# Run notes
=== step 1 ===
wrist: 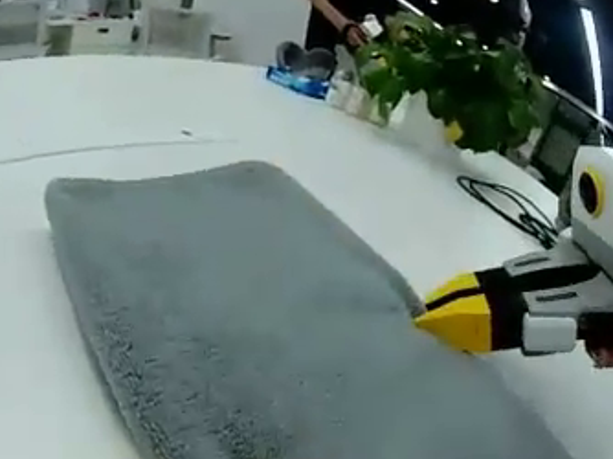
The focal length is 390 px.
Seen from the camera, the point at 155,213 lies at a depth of 20.3cm.
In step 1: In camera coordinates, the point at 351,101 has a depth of 80.9cm.
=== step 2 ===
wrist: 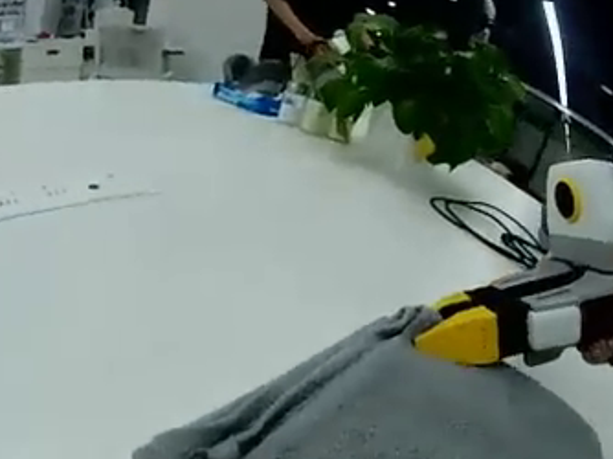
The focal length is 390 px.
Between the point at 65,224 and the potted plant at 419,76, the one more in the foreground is the point at 65,224.
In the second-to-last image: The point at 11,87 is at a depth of 43.3cm.
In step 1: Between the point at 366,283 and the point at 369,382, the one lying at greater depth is the point at 366,283.
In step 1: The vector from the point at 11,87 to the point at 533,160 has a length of 691.8cm.
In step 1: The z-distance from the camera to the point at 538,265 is 22.1cm.
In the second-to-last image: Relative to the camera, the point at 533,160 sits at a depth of 574.5cm.
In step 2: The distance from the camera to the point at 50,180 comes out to 28.2cm.
